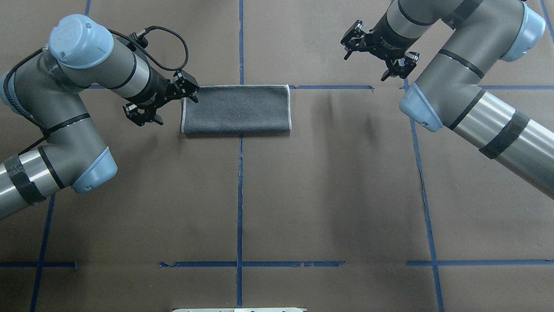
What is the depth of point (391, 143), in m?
0.853
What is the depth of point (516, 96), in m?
0.893
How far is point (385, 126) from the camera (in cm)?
86.4
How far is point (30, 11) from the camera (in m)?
0.972
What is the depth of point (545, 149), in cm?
50.5
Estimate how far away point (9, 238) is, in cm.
76.6
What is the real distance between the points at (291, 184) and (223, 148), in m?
0.171
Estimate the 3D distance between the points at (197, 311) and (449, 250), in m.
0.521
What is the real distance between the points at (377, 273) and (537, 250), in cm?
33.9
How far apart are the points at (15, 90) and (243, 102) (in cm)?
46.0
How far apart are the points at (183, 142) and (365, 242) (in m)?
0.446
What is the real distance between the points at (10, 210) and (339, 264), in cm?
59.2
